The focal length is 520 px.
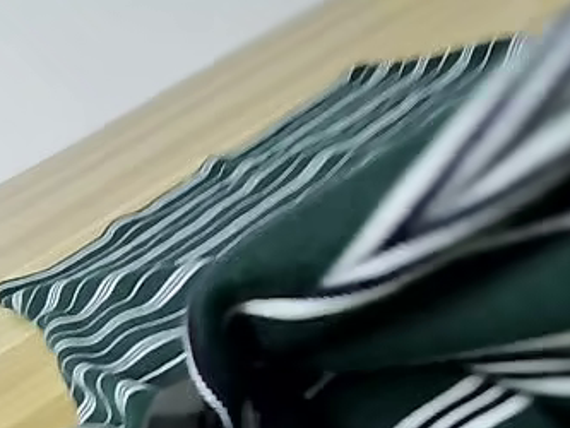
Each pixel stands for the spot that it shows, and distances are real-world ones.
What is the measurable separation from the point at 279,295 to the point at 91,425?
0.358 feet

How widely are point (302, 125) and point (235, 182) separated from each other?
79 millimetres

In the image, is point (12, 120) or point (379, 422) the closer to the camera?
point (379, 422)

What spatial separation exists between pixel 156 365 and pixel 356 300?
0.12 meters

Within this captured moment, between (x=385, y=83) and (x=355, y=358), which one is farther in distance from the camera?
(x=385, y=83)

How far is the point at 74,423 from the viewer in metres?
0.18

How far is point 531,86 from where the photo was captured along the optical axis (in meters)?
0.08

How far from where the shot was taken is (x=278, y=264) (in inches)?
3.19

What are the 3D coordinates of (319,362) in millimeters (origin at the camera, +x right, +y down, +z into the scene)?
(6, 25, 85)

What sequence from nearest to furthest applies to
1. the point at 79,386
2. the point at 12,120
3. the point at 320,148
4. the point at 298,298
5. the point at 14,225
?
the point at 298,298, the point at 79,386, the point at 320,148, the point at 14,225, the point at 12,120

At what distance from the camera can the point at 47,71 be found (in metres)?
0.61

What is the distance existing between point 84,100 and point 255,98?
0.25 meters

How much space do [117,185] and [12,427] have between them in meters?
0.27

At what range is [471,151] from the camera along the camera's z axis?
0.258ft

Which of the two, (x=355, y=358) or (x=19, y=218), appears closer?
(x=355, y=358)

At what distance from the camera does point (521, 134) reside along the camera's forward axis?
76mm

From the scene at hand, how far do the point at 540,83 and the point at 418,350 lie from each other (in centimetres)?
4.0

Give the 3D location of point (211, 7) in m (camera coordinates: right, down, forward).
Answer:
(-0.092, -0.243, 0.687)

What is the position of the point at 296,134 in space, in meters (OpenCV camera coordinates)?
(0.007, -0.052, 0.378)

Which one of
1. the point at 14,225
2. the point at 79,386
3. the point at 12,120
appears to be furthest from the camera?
the point at 12,120

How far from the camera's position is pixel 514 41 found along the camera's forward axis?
0.35 meters

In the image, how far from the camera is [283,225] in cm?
8.8

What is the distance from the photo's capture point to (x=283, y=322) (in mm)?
80
